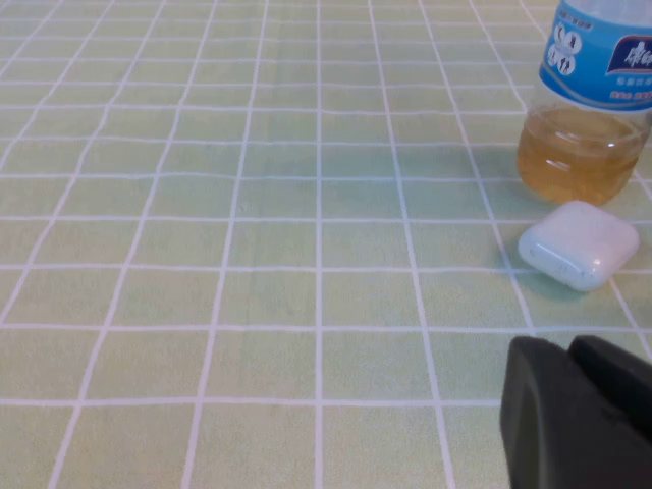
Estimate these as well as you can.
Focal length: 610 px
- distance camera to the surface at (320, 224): 336 mm
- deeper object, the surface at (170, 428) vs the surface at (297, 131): the surface at (297, 131)
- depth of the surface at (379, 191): 359 mm
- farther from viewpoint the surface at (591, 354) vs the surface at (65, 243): the surface at (65, 243)
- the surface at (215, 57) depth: 493 mm
